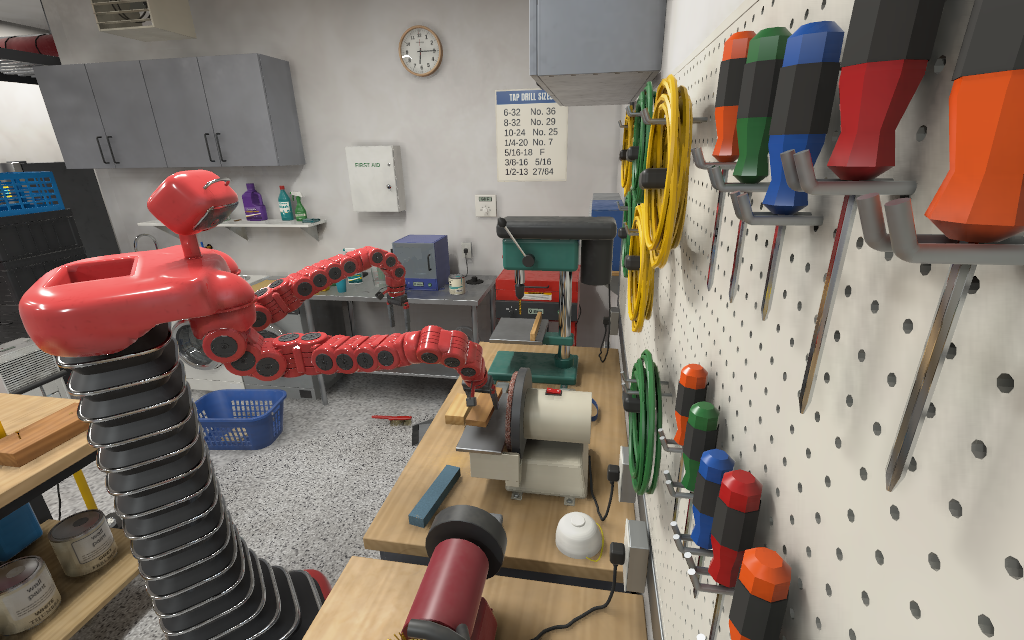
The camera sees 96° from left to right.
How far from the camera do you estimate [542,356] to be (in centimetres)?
210.9

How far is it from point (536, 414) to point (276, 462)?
7.638ft

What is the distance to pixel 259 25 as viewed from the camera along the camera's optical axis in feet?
10.74

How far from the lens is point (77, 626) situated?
1654 millimetres

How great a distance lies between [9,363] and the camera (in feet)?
10.44

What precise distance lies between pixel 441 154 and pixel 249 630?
2916 mm

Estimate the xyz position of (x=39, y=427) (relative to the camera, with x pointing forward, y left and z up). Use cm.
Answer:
(161.0, 164.0, -37.3)

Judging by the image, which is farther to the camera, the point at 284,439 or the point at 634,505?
the point at 284,439

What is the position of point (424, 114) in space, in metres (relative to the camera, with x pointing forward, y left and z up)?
(3.293, 0.621, 1.460)

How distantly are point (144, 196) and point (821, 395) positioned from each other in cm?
501.8

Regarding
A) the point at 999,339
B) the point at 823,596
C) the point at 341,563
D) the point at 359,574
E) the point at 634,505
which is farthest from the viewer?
the point at 341,563

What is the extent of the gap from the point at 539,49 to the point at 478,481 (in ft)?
3.89

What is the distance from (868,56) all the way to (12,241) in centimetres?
517.9

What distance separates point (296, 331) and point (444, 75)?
2.10 m

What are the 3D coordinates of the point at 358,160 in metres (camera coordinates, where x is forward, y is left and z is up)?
(3.338, 1.105, 1.148)

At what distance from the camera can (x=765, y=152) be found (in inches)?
13.11

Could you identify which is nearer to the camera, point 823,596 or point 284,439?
point 823,596

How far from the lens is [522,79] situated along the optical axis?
310.8 centimetres

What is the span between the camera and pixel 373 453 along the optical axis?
2990mm

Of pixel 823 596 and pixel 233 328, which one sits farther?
pixel 233 328

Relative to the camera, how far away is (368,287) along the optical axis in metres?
3.36

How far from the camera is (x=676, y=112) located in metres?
0.51

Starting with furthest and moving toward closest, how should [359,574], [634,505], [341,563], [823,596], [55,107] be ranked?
[55,107] → [341,563] → [634,505] → [359,574] → [823,596]
